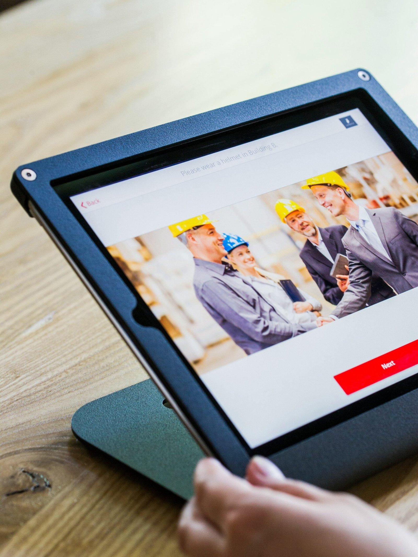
(1) How far is the tablet case stand at (141, 435) from where the picture was taken in metres?
Solution: about 0.435 metres
(2) Work out how far the surface at (45, 471) is from the camera's viewpoint. (in metres)
Solution: about 0.433 metres
(3) the depth at the surface at (164, 331) in metres?
Solution: about 0.389 metres
